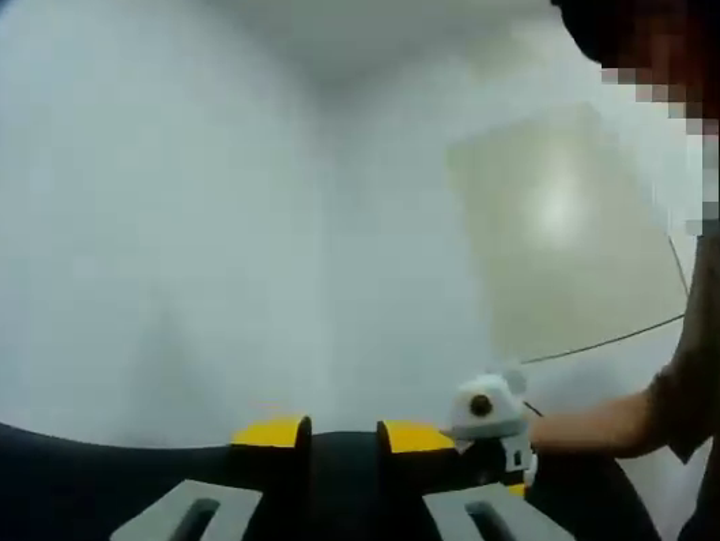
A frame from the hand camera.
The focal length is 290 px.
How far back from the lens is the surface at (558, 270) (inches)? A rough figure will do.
About 24 inches.
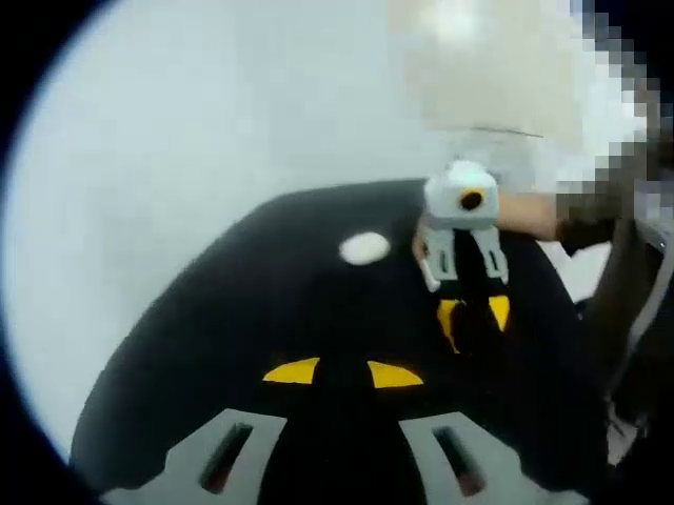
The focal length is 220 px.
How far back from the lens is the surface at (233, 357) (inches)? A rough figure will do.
About 8 inches.
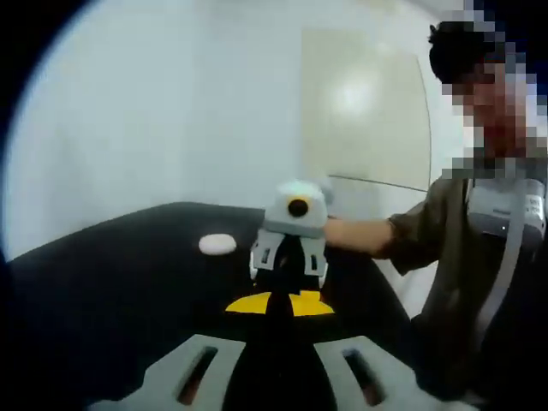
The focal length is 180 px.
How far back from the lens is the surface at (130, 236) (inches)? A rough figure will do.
About 12 inches.
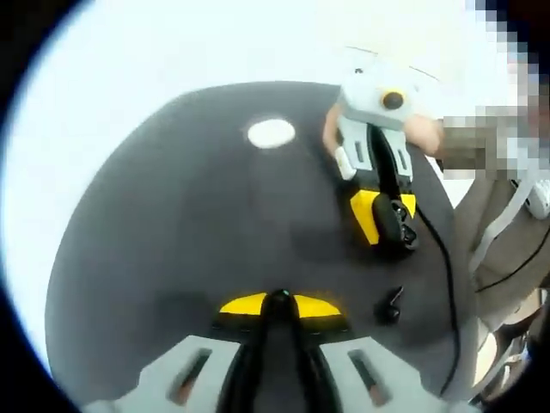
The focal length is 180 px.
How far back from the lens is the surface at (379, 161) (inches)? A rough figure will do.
About 7 inches.
